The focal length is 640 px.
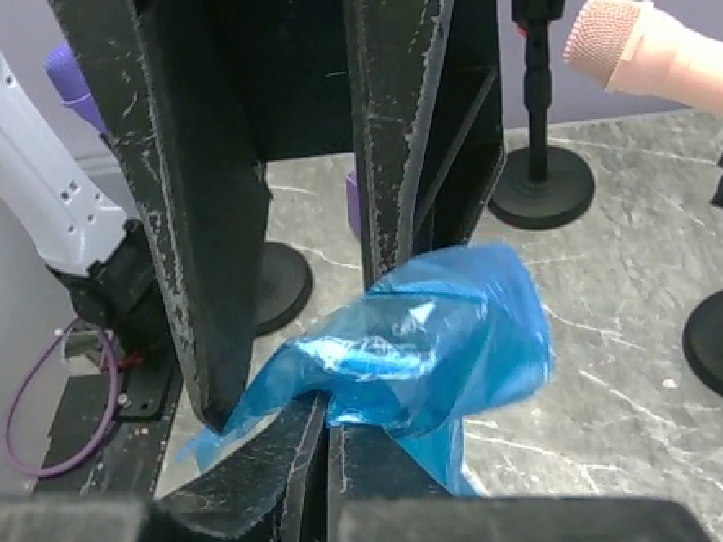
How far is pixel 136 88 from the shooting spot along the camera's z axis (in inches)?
4.61

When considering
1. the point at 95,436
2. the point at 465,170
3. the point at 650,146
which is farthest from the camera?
the point at 650,146

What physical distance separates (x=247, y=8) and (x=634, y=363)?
484 millimetres

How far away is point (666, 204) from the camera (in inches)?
24.57

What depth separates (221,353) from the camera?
0.133 meters

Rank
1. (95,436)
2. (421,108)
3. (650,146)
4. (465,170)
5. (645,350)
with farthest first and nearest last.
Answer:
1. (650,146)
2. (95,436)
3. (645,350)
4. (465,170)
5. (421,108)

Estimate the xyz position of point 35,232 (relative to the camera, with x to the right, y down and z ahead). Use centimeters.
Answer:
(-25.6, -3.0, 50.2)

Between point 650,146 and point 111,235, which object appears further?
point 650,146

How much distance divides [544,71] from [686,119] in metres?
0.232

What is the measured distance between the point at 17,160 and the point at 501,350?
0.434 m

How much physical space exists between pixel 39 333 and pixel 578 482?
22.34 inches

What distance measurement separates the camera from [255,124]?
152mm

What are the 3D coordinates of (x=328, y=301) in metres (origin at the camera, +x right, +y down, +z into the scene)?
(-0.033, 0.030, 0.640)

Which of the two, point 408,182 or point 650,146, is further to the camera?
point 650,146

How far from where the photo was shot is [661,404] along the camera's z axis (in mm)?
502

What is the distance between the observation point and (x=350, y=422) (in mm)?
113

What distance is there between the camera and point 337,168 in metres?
0.763

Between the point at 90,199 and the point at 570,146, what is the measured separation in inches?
19.21

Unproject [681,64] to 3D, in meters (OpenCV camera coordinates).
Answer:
(0.170, -0.110, 0.346)

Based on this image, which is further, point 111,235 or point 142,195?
point 111,235

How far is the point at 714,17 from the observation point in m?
0.667

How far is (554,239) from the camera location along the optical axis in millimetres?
627
